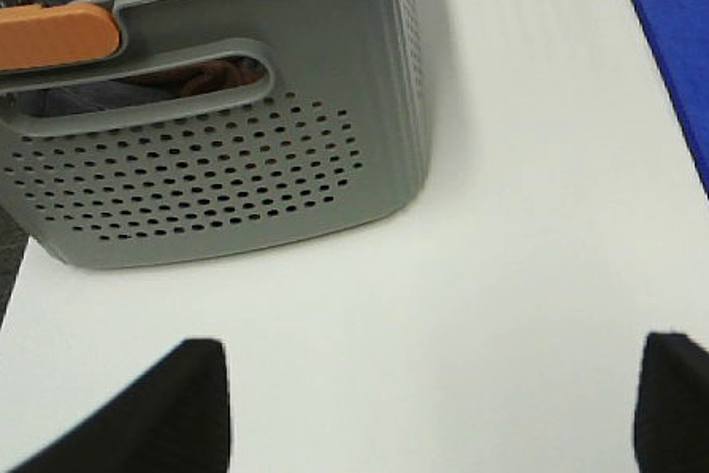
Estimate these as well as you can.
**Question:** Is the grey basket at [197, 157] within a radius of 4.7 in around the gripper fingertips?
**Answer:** no

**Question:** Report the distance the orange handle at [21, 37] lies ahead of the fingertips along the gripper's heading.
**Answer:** 20.5 cm more.

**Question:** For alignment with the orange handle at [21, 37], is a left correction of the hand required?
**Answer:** yes

